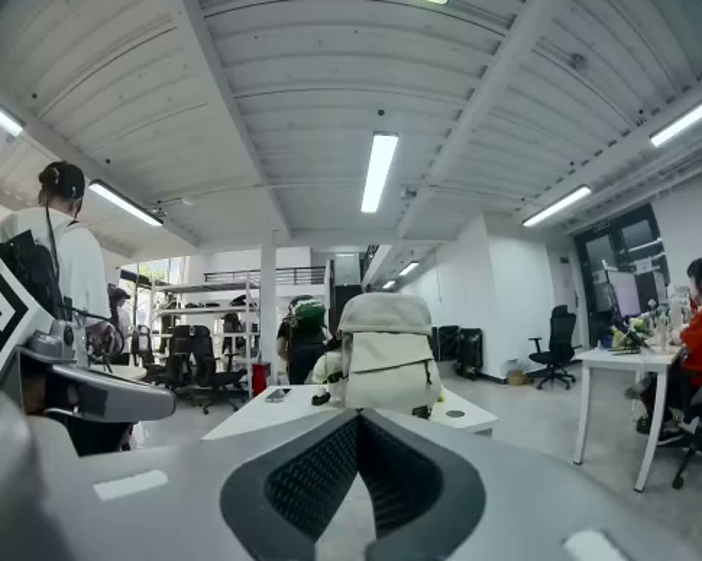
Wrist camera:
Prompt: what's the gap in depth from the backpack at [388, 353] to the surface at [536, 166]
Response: Approximately 1.57 m

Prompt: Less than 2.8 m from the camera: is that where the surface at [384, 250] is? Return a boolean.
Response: False

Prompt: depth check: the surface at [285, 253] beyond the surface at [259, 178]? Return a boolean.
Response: True

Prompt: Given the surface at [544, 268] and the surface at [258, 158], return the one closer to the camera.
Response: The surface at [258, 158]

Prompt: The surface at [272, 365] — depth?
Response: Approximately 3.37 m

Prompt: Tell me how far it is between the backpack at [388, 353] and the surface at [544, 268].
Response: Approximately 4.26 m

